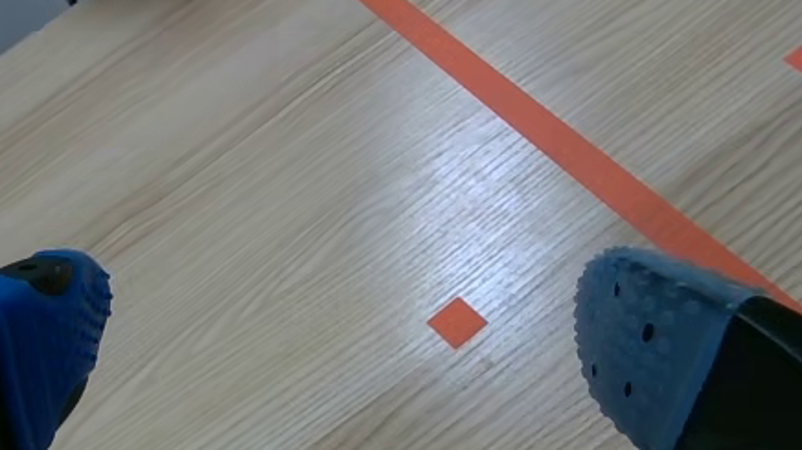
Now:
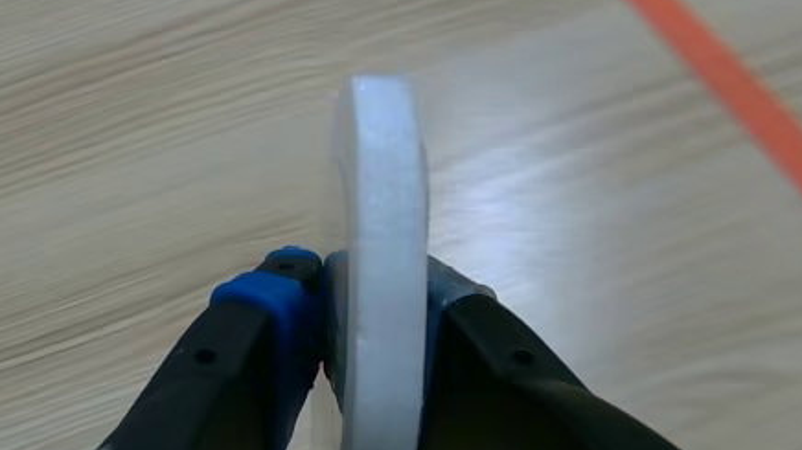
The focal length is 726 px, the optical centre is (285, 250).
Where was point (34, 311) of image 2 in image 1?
hidden
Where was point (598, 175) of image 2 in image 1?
[327, 98]
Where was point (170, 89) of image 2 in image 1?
[66, 131]
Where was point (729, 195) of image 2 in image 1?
[404, 84]
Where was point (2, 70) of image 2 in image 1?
out of view
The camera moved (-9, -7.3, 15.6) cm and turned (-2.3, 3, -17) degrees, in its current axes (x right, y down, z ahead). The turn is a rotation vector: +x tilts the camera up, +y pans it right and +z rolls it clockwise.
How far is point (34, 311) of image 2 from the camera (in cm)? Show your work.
In image 1: hidden, so can't triangulate
Depth by eye ≈ 27.9 cm
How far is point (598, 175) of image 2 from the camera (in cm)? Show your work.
In image 1: (327, 98)
Lens distortion: small
Without the rotation = (327, 98) rotated by (2.3, -3, 17) degrees = (337, 82)
Parallax in x = 337 − 598 = -261 px
Pixels from centre = 337 − 285 = 52 px
Depth = (focal length × move right − pixels from centre × move ahead) ÷ parallax = (726 × (-9) − 52 × 15.6) ÷ (-261) = (-6534 − 811.2) ÷ (-261) = -7345.2 ÷ (-261) = 28.1 cm
